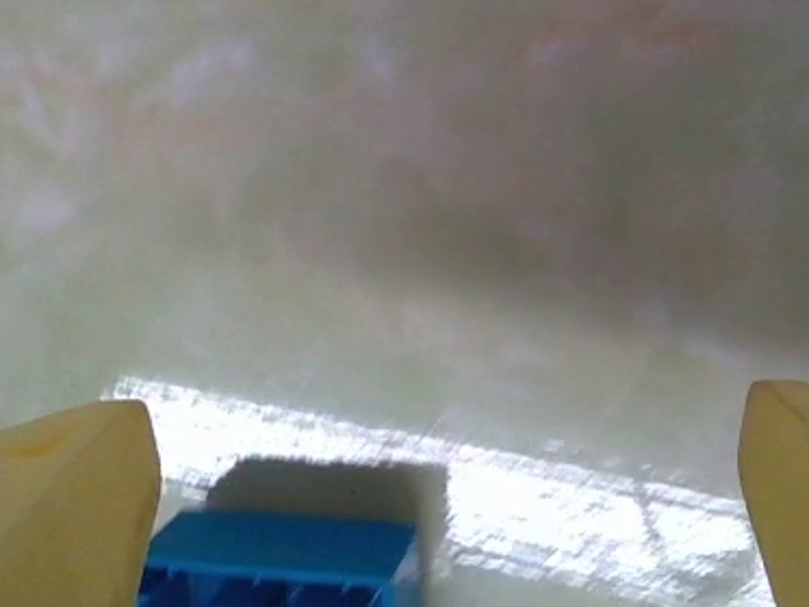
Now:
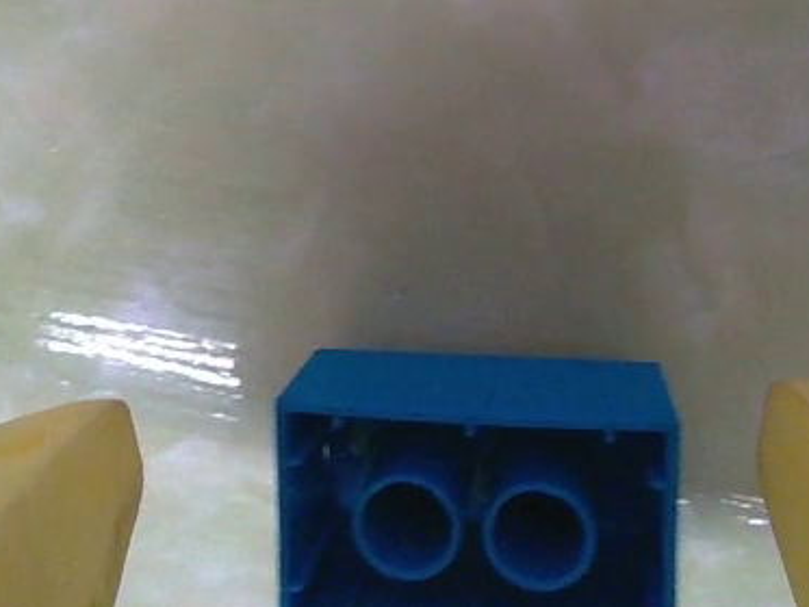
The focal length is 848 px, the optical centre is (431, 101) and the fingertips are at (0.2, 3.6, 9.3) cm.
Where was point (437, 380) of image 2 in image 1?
[248, 541]
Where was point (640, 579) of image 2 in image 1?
out of view
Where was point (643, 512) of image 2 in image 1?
out of view
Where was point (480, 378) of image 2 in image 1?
[279, 539]
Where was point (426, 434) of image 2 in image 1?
[238, 581]
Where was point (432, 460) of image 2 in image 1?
[240, 599]
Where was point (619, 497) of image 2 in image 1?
out of view
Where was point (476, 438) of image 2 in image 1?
[260, 587]
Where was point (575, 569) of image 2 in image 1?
out of view
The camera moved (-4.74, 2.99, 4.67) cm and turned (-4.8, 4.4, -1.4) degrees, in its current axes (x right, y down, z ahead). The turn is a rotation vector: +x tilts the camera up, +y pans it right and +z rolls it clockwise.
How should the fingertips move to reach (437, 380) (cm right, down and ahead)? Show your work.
Match in image 1: (248, 541)
Lens distortion: small
Without the rotation = (248, 541) rotated by (4.8, -4.4, 1.4) degrees = (177, 457)
Disparity in x = 177 - 437 = -260 px
Pixels from centre = 177 - 431 = -254 px
Depth = (focal length · move right - pixels from centre · move ahead) / disparity = (848 · (-4.74) - (-254) · 4.67) / (-260) = (-4019.52 - (-1186.18)) / (-260) = -2833.34 / (-260) = 10.9 cm
Right of the camera = (x - centre x) · depth / focal length = (437 - 431) · 10.9 / 848 = 0.1 cm
Down from the camera = (y - centre y) · depth / focal length = (380 - 101) · 10.9 / 848 = 3.6 cm
Offset = (right, down, depth) - fingertips = (0.1, 3.6, 10.9) - (0.2, 3.6, 9.3) = (-0.1, 0.0, 1.6) cm
Would the fingertips close on that exact spot? maybe
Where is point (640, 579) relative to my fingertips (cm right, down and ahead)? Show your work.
Match in image 1: out of view, so can't triangulate
Depth by eye ≈ 10.2 cm
Right of the camera = (x - centre x) · depth / focal length = (640 - 431) · 10.2 / 848 = 2.5 cm
Down from the camera = (y - centre y) · depth / focal length = (579 - 101) · 10.2 / 848 = 5.7 cm
Offset = (right, down, depth) - fingertips = (2.5, 5.7, 10.2) - (0.2, 3.6, 9.3) = (2.3, 2.1, 0.9) cm
Would the fingertips close on that exact spot? no
